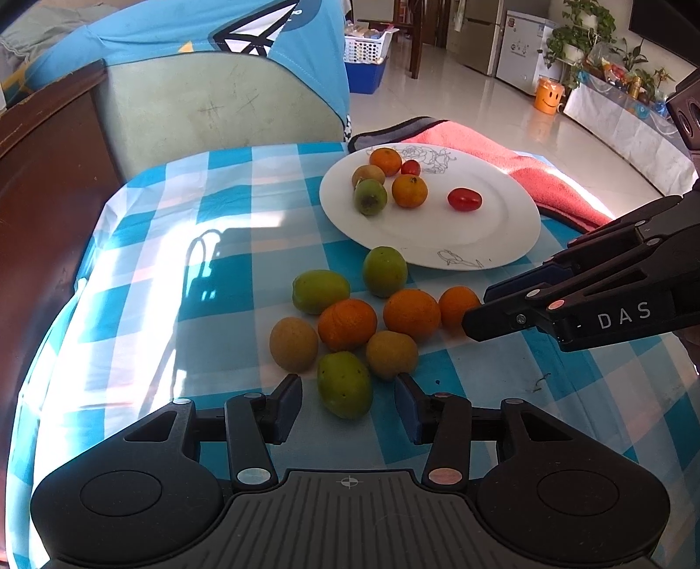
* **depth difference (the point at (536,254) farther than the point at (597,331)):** 0.164 metres
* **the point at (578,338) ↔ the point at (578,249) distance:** 0.079 metres
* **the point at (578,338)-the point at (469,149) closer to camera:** The point at (578,338)
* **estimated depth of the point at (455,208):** 0.270 metres
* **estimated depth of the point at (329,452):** 0.154 metres
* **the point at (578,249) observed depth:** 0.148 metres
